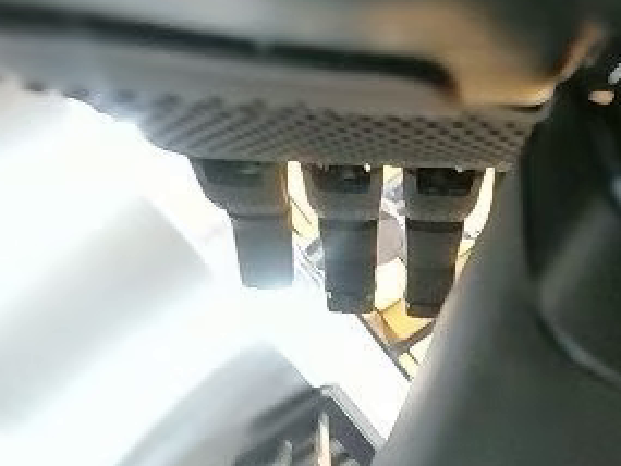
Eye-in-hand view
Input: What distance is the surface at <491, 144> from the camera at?
Output: about 3 inches
Input: I need to know if the surface at <491, 406> is closer than 4.8 inches to the camera. Answer yes or no.
Output: yes
Input: How far away from the viewer does the surface at <301, 25> sit?
Output: about 2 inches
Input: depth check: the surface at <519, 7> vs the surface at <484, 127>, which is farther
Output: the surface at <484, 127>
Input: Is the surface at <375, 18> out past 3 inches from the camera? Answer yes or no.
Output: no
Input: What distance is the surface at <519, 273> from the camera at?
Output: about 2 inches
Input: The surface at <375, 18> and the surface at <491, 144>: distance?
Output: about 1 inch
